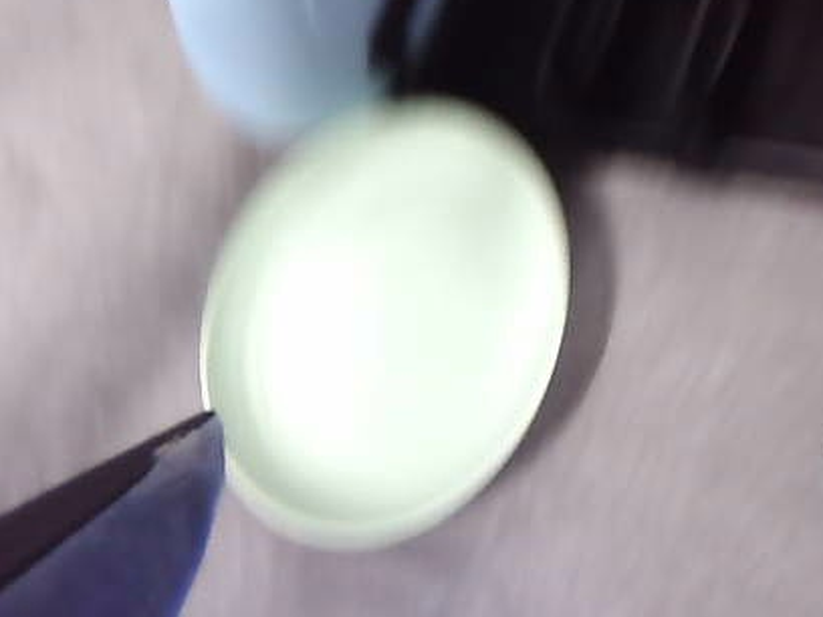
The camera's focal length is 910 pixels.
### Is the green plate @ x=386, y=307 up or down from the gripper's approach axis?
The gripper should go down.

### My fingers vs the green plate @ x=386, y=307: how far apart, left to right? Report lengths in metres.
0.07 m left or so.

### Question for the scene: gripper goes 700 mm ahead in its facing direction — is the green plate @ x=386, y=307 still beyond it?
No

